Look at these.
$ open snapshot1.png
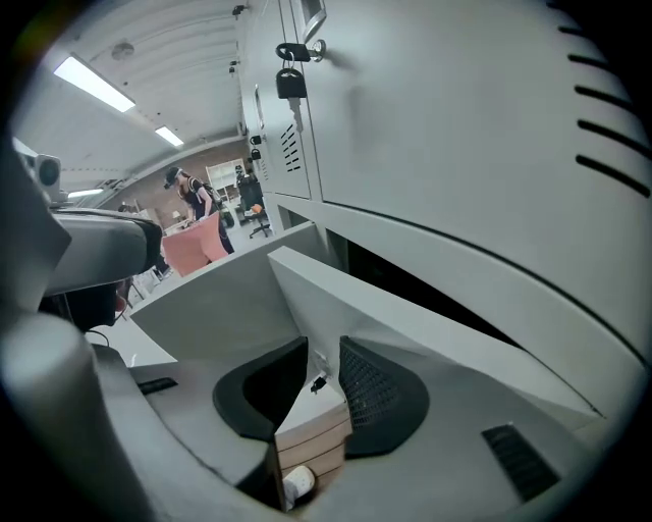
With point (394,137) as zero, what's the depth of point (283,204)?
268 millimetres
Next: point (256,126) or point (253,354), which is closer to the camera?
Point (253,354)
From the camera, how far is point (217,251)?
1460 millimetres
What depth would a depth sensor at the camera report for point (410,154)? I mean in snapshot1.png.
61 millimetres
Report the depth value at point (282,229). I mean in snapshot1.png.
460 millimetres
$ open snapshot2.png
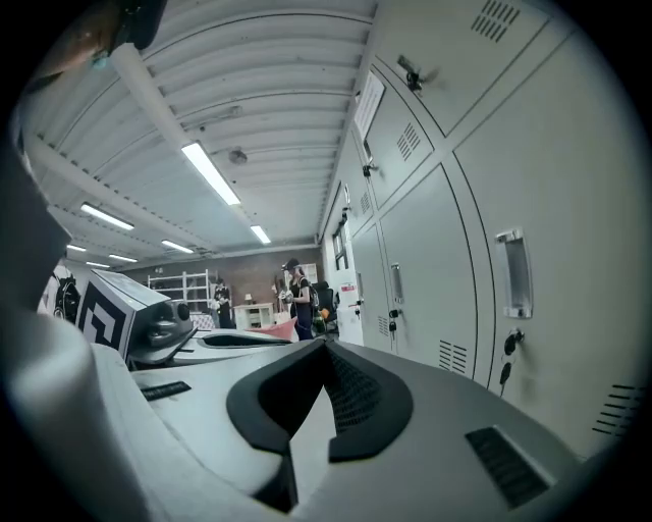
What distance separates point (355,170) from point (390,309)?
551 millimetres
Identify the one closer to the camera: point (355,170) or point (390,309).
Point (390,309)
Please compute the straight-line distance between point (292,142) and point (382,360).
2154 millimetres
